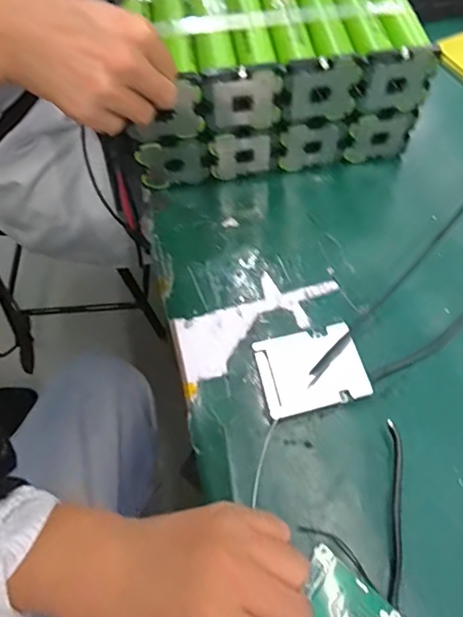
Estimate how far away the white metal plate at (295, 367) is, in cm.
39.8
